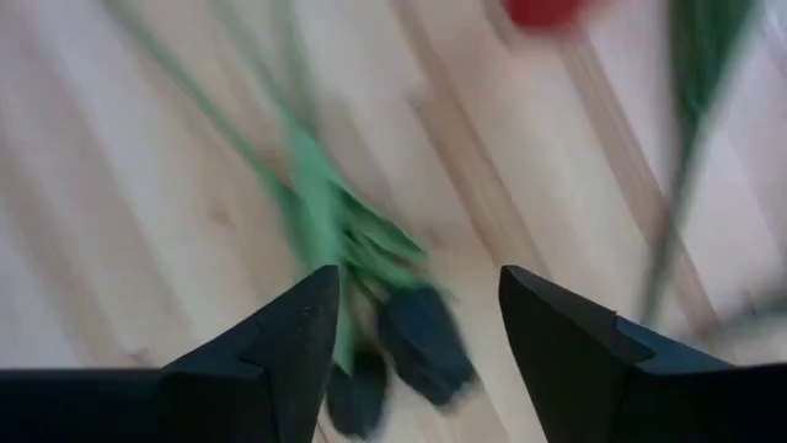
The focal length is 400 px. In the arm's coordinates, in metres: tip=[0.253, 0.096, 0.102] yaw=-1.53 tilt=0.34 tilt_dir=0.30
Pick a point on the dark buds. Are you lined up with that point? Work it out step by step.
Dark buds: at (412, 351)
Where the gripper would land: (429, 246)
Offset right in the image ≈ -0.008 m
Offset up in the image ≈ -0.048 m
Image right, in the arm's axes = (cos(yaw), sin(yaw)) = (cos(-1.53), sin(-1.53)) = (0.041, -0.999)
Image up, in the arm's axes = (-sin(yaw), cos(yaw)) = (0.999, 0.041)
Move = offset right · image right + offset up · image up = -0.008 · (0.041, -0.999) + (-0.048) · (0.999, 0.041) = (-0.048, 0.006) m
Target = tip + move = (0.253, 0.096) + (-0.048, 0.006) = (0.205, 0.102) m
Distance to move = √((-0.048)² + 0.006²) = 0.048 m
Lined up (within 0.02 m)? 0.048 ≥ 0.02, so no
